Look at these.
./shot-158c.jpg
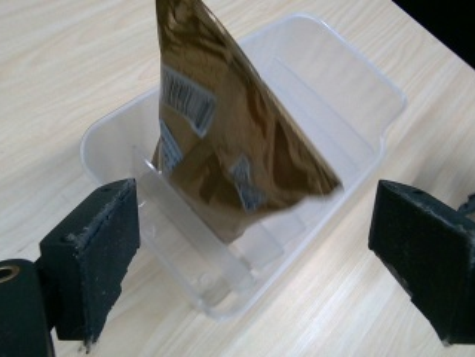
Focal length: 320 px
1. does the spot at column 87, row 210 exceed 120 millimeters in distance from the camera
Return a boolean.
false
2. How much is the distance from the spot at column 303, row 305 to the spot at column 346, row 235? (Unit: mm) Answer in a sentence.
The straight-line distance between the spot at column 303, row 305 and the spot at column 346, row 235 is 81 millimeters.
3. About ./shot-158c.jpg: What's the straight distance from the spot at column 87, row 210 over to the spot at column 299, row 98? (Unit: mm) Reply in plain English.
Straight-line distance, the spot at column 87, row 210 to the spot at column 299, row 98: 301 millimeters.
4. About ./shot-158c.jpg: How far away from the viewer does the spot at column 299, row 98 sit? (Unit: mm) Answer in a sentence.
The estimated depth of the spot at column 299, row 98 from the camera is 344 millimeters.
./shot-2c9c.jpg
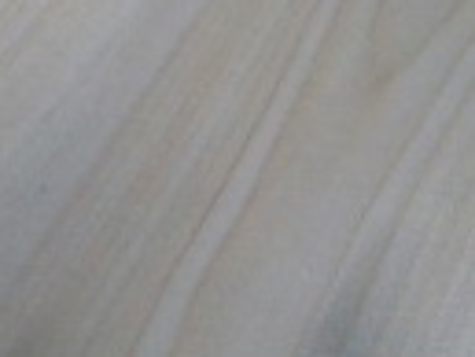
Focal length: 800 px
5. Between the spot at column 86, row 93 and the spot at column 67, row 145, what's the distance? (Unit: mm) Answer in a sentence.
The actual distance between the spot at column 86, row 93 and the spot at column 67, row 145 is close to 12 millimeters.
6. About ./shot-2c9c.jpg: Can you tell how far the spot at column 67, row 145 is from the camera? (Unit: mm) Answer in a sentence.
The spot at column 67, row 145 is at a depth of 142 millimeters.
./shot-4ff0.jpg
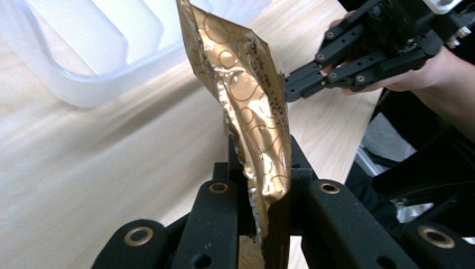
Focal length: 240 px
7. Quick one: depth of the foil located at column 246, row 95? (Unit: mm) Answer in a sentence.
The range from the camera to the foil located at column 246, row 95 is 72 millimeters.
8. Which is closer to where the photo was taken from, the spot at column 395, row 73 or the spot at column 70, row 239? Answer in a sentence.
Of the spot at column 70, row 239 and the spot at column 395, row 73, the one nearer the lens is the spot at column 70, row 239.
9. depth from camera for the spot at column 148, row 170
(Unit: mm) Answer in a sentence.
Looking through the camera, the spot at column 148, row 170 is about 177 millimeters away.
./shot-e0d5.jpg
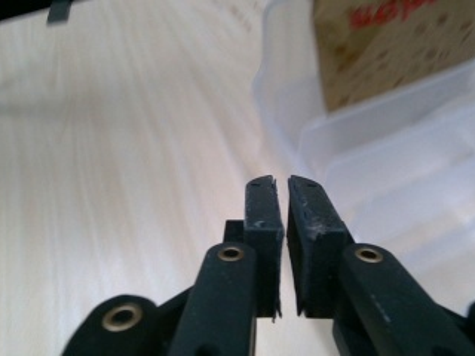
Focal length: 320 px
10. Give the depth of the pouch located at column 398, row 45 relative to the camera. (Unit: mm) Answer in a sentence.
The distance between the lens and the pouch located at column 398, row 45 is 174 millimeters.
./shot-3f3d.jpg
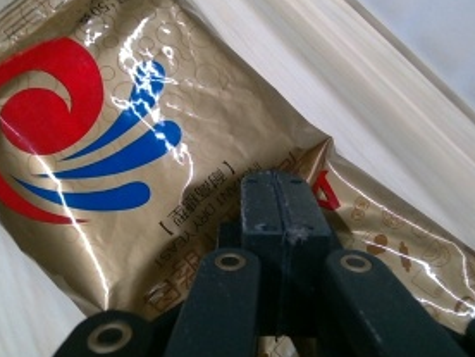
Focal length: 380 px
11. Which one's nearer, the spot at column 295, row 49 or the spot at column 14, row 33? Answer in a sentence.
Of the spot at column 295, row 49 and the spot at column 14, row 33, the shallower in depth is the spot at column 14, row 33.
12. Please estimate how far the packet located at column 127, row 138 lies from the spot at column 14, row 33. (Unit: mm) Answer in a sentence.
The distance separating the packet located at column 127, row 138 and the spot at column 14, row 33 is roughly 55 millimeters.
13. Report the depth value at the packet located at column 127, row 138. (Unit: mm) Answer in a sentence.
Measured from the camera, the packet located at column 127, row 138 is 92 millimeters away.
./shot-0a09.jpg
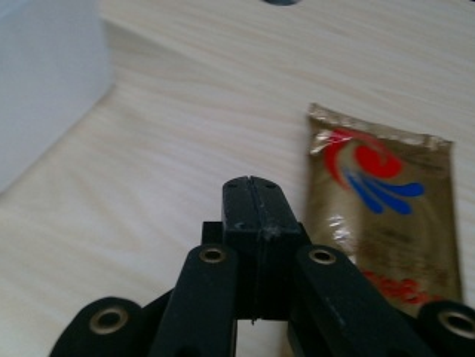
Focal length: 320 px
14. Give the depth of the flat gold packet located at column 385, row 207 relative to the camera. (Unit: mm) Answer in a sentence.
From the lens, the flat gold packet located at column 385, row 207 is about 197 millimeters away.
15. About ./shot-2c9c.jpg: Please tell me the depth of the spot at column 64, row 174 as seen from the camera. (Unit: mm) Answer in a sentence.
Along the camera's viewing axis, the spot at column 64, row 174 is 139 millimeters out.
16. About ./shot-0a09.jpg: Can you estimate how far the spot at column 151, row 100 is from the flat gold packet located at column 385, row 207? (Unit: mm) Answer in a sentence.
In the real scene, the flat gold packet located at column 385, row 207 and the spot at column 151, row 100 are separated by 171 millimeters, point to point.
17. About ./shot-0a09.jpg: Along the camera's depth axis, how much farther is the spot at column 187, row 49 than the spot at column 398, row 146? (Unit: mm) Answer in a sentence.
The offset in depth of the spot at column 187, row 49 relative to the spot at column 398, row 146 is 40 millimeters.
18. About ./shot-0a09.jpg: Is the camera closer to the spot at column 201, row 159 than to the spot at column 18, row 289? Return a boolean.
false
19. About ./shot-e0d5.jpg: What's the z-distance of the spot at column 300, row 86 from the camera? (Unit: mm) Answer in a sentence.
The camera sees the spot at column 300, row 86 at a depth of 262 millimeters.
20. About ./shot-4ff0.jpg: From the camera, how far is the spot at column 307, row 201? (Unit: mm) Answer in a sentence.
The camera's distance to the spot at column 307, row 201 comes out to 74 millimeters.
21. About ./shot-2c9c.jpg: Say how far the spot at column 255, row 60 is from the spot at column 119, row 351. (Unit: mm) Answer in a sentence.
The distance from the spot at column 255, row 60 to the spot at column 119, row 351 is 64 millimeters.
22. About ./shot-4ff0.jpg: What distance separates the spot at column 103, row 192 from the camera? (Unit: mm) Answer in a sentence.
As far as I can tell, the spot at column 103, row 192 is 158 millimeters from the camera.
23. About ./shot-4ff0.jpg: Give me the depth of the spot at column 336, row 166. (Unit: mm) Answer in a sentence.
Seen from the camera, the spot at column 336, row 166 lies at a depth of 285 millimeters.
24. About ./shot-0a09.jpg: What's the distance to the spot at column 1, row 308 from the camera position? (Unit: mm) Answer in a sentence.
In camera coordinates, the spot at column 1, row 308 has a depth of 159 millimeters.
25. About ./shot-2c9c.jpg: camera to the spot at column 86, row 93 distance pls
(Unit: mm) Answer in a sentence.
The estimated depth of the spot at column 86, row 93 from the camera is 148 millimeters.
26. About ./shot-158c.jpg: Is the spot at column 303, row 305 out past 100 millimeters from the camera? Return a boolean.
true
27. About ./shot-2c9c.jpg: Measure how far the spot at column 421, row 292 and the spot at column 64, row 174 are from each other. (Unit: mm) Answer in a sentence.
Measured in 3D, the distance from the spot at column 421, row 292 to the spot at column 64, row 174 is 66 millimeters.
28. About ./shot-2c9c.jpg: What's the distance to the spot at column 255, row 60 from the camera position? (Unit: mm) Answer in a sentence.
The spot at column 255, row 60 sits 160 millimeters from the camera.
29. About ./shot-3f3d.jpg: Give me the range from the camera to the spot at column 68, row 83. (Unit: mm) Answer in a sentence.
The spot at column 68, row 83 appears at a camera distance of 111 millimeters.
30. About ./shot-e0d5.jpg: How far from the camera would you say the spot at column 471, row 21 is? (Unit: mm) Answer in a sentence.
Relative to the camera, the spot at column 471, row 21 sits at a depth of 180 millimeters.
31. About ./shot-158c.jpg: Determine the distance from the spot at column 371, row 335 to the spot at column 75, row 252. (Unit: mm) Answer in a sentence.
The vector from the spot at column 371, row 335 to the spot at column 75, row 252 has a length of 287 millimeters.
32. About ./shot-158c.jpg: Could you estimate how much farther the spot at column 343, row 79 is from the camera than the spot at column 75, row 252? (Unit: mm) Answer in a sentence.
The spot at column 343, row 79 is more remote from the camera than the spot at column 75, row 252 by 240 millimeters.
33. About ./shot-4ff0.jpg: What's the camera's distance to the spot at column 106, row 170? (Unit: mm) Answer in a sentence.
From where the picture was taken, the spot at column 106, row 170 is about 163 millimeters away.
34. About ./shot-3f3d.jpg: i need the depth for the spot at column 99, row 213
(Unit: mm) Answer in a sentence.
The spot at column 99, row 213 sits 89 millimeters from the camera.
